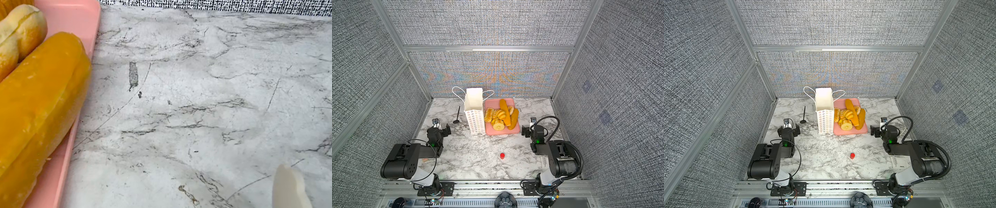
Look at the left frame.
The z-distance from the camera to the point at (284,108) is 0.260 meters.
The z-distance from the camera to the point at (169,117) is 0.241 meters.
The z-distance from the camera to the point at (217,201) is 0.185 meters.
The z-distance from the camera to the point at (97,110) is 0.241 meters.
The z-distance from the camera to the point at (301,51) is 0.329 meters.
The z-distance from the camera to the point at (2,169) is 0.137 meters.
